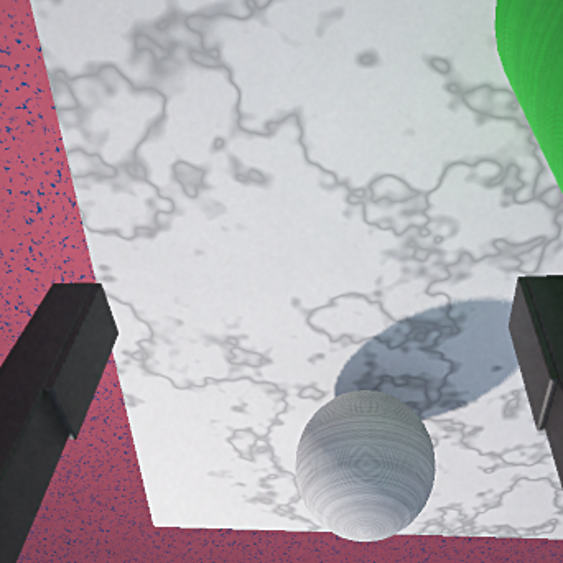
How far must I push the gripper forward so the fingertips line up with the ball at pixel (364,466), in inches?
1.7in
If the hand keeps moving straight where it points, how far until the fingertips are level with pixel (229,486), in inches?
3.7in
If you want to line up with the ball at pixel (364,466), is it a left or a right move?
right
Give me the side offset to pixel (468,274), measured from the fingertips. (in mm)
57mm to the right
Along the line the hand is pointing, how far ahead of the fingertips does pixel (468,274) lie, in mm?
95mm
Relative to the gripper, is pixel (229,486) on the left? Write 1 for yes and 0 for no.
1
